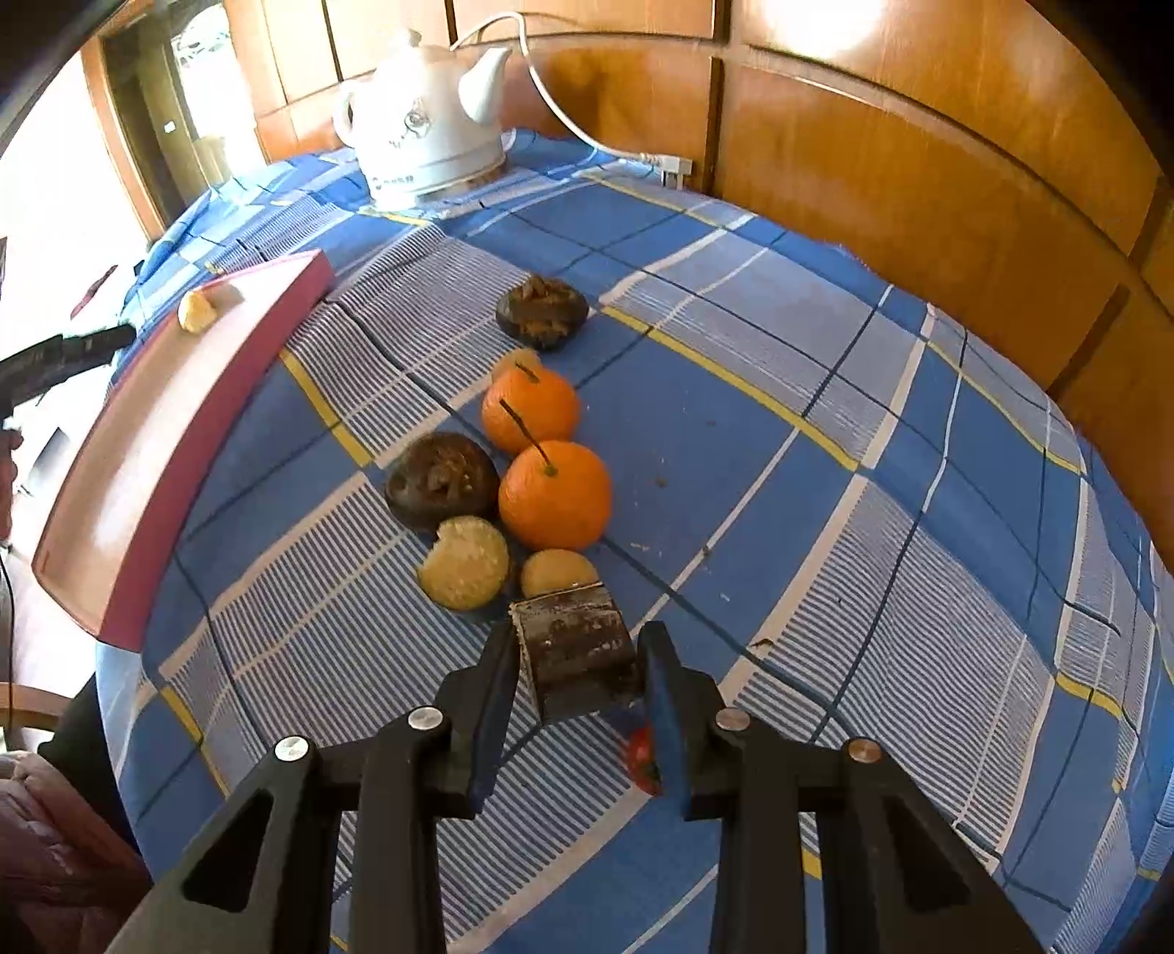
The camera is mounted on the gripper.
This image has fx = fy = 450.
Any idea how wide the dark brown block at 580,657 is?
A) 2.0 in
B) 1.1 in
B
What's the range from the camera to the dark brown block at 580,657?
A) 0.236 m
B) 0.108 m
B
